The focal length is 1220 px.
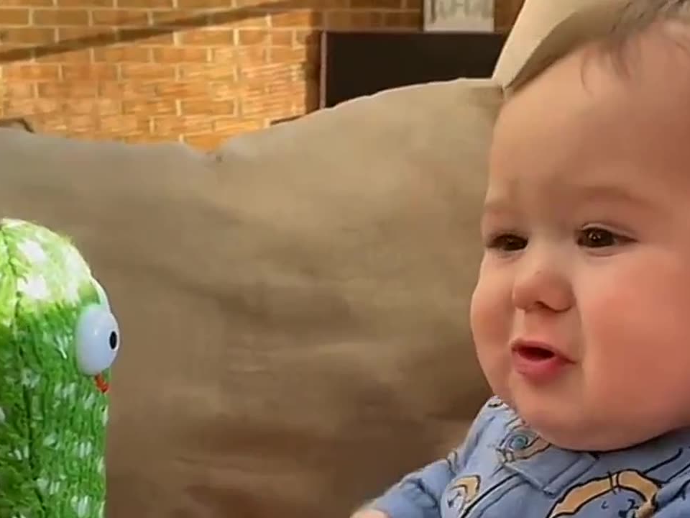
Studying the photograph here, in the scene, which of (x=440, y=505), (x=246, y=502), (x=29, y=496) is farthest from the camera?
(x=246, y=502)

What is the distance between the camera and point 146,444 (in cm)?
71

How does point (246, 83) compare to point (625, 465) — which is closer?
point (625, 465)

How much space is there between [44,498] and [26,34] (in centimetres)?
38

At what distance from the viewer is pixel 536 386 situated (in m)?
0.54

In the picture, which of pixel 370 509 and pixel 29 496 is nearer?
pixel 29 496

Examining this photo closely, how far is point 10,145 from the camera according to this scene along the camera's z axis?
75cm

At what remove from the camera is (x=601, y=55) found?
0.52m

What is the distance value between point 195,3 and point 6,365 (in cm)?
46

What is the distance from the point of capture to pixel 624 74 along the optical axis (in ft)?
1.67

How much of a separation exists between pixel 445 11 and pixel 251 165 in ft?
0.57

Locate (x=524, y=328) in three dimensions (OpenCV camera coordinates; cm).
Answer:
(8, 3, 54)

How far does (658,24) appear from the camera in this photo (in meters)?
0.51

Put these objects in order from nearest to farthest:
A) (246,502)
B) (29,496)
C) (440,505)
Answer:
1. (29,496)
2. (440,505)
3. (246,502)

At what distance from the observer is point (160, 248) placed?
746mm

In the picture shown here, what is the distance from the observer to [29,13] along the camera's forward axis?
0.77m

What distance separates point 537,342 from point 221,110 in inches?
14.1

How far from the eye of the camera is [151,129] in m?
0.81

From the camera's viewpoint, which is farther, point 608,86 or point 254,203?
point 254,203

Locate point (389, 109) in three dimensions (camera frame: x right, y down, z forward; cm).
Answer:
(3, -10, 78)

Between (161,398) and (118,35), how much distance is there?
0.27m

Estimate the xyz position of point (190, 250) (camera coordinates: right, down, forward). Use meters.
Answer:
(-0.09, -0.01, 0.75)

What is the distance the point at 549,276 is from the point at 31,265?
0.22 meters
